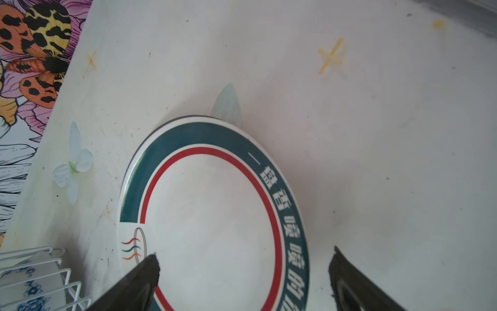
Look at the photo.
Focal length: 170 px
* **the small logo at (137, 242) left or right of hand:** Left
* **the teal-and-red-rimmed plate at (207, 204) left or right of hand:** Left
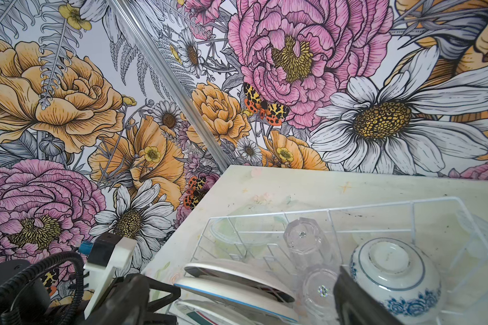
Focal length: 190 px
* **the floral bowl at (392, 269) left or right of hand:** Right
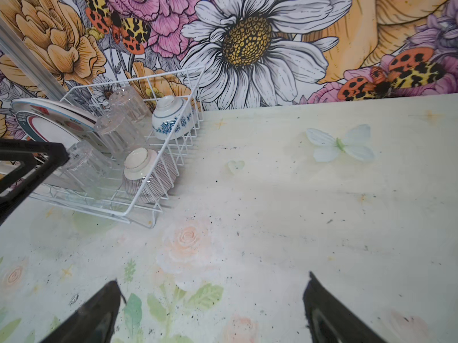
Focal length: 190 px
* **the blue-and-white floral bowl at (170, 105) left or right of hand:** Left
